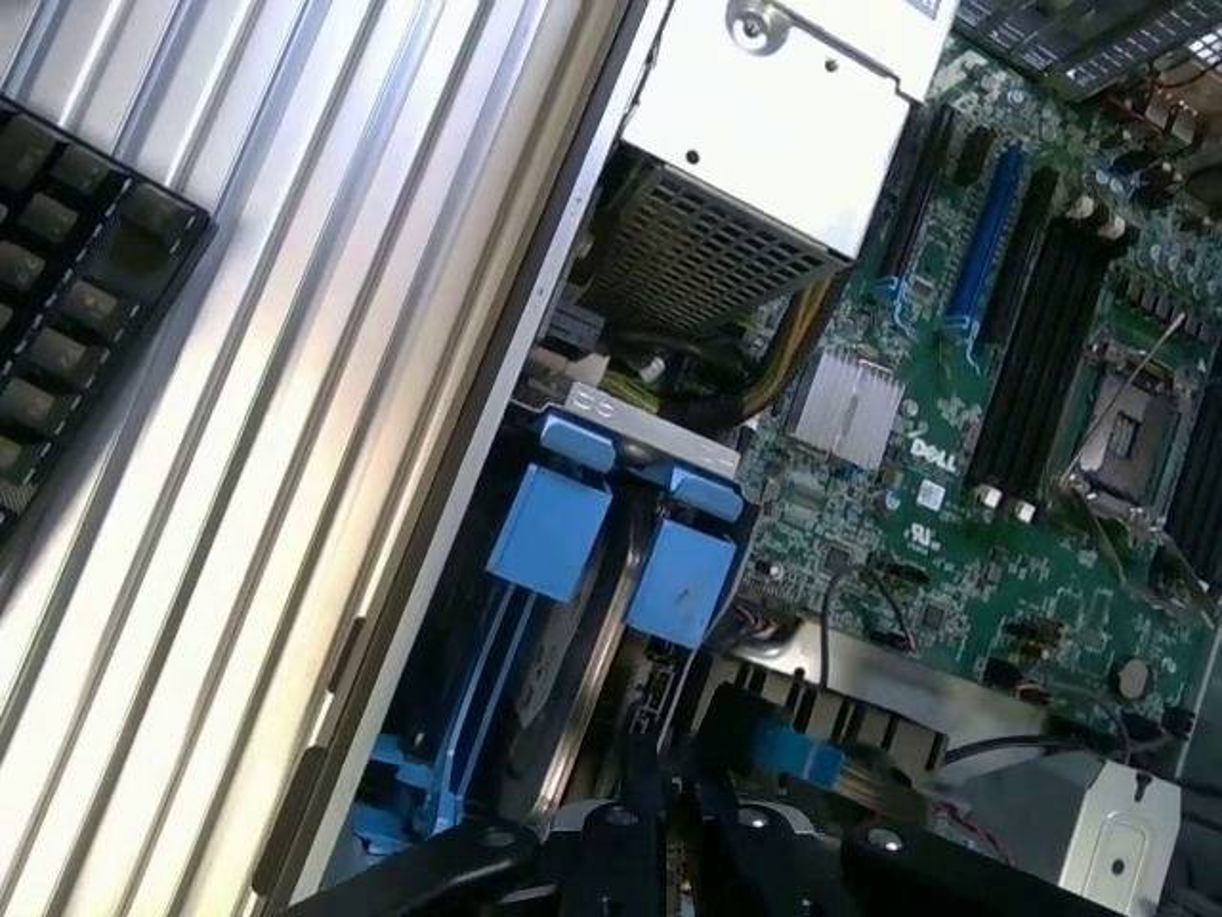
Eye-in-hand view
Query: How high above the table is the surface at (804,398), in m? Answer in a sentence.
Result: Measured up from the table, the surface at (804,398) is at 0.038 metres.
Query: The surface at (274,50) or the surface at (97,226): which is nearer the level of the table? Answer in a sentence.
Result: Of the surface at (274,50) and the surface at (97,226), the surface at (274,50) is lower.
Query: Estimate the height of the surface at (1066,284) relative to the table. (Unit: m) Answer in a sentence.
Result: Measured up from the table, the surface at (1066,284) is at 0.035 metres.
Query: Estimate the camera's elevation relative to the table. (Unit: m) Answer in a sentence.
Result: The camera is 0.326 metres above the table.
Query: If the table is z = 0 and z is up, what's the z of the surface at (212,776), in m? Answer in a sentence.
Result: The surface at (212,776) is 0.000 metres above the table.
